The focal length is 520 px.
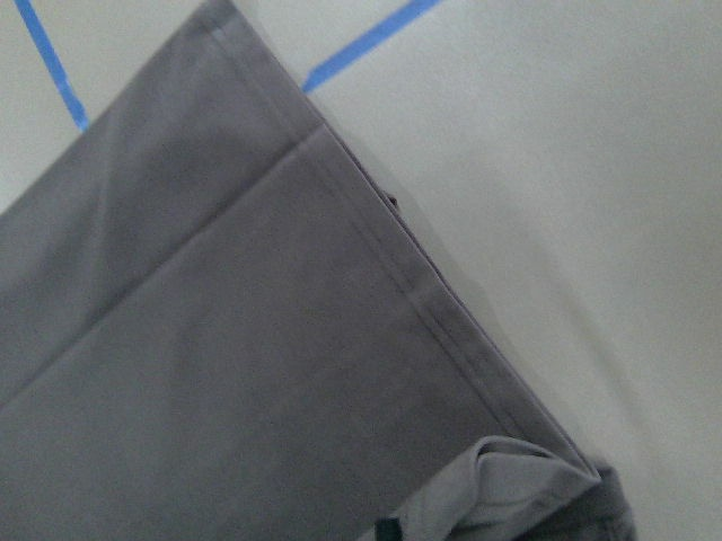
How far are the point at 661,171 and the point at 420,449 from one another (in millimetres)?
180

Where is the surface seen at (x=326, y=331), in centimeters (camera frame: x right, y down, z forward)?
(-1.9, 3.4, 28.4)

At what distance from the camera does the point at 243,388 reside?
0.296 metres

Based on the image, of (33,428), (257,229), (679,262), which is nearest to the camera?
(679,262)

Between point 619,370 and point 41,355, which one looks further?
point 41,355

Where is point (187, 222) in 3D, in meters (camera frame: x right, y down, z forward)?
(-0.102, -0.027, 0.305)

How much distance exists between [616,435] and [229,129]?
0.845ft

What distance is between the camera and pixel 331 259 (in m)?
0.283

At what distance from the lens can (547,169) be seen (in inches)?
10.26

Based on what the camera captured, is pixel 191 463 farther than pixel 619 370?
Yes

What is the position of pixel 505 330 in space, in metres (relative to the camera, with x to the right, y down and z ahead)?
(0.072, 0.031, 0.262)

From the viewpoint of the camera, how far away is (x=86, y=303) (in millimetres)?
322

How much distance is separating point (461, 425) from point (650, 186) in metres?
0.147

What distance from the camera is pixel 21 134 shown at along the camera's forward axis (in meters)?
0.335

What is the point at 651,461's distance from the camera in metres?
0.246

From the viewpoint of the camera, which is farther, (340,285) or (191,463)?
(191,463)

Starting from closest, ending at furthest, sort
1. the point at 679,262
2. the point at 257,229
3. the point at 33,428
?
the point at 679,262, the point at 257,229, the point at 33,428

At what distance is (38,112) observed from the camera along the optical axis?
33.3 centimetres

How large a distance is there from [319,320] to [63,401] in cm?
17.7

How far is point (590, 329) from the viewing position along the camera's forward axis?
0.833ft

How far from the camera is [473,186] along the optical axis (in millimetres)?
268

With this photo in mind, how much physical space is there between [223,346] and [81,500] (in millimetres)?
138

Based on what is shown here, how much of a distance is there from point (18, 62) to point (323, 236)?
0.786 feet
